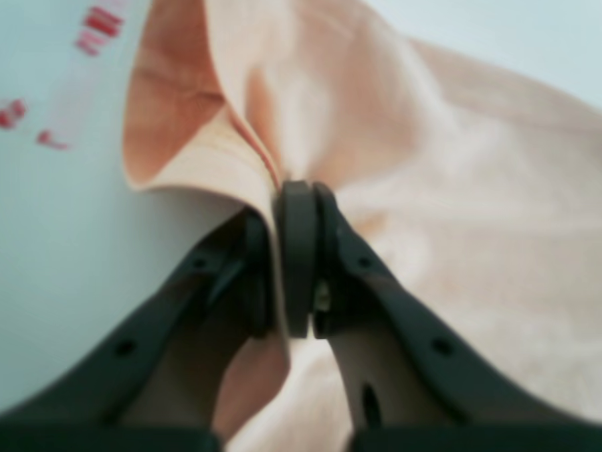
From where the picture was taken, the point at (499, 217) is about 17 cm away.
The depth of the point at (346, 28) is 15 cm.
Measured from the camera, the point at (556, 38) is 19 cm away.
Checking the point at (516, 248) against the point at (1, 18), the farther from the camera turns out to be the point at (516, 248).
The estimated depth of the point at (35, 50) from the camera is 12 cm.
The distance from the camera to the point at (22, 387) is 12 cm.
